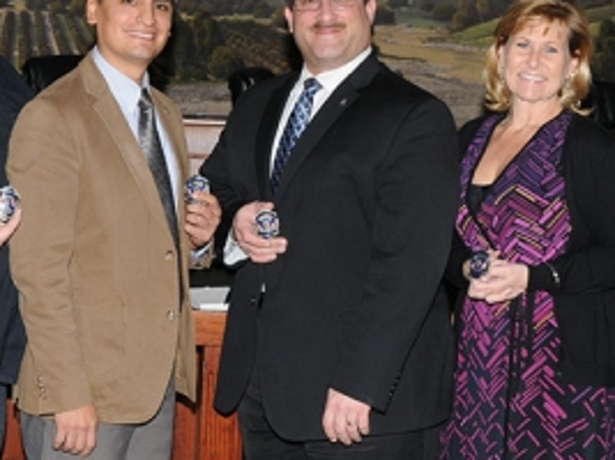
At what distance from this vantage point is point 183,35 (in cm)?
817

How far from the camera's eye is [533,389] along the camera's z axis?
3.11 meters

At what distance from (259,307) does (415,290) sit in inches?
14.9

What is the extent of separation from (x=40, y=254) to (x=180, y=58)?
210 inches

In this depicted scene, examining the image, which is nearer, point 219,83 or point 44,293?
point 44,293

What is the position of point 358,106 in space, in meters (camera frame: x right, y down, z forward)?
(0.11, -0.27, 3.13)

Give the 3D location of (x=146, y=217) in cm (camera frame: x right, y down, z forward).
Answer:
(-34, -3, 304)

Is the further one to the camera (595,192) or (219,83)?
(219,83)

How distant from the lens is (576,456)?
3.11 m

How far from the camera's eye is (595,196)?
122 inches

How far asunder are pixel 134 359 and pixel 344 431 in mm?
472

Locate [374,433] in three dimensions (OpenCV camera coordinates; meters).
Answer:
(0.14, 0.44, 3.11)

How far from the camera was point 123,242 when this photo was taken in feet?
9.90

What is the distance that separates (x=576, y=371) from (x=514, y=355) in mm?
136

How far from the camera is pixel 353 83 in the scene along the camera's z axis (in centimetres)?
316

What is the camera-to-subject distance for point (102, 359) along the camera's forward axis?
3014 mm

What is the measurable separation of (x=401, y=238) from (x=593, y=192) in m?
0.43

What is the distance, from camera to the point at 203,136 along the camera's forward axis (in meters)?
6.58

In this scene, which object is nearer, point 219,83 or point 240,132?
point 240,132

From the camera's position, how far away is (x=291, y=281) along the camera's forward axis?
3111 millimetres

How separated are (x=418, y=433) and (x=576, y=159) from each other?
0.70 metres
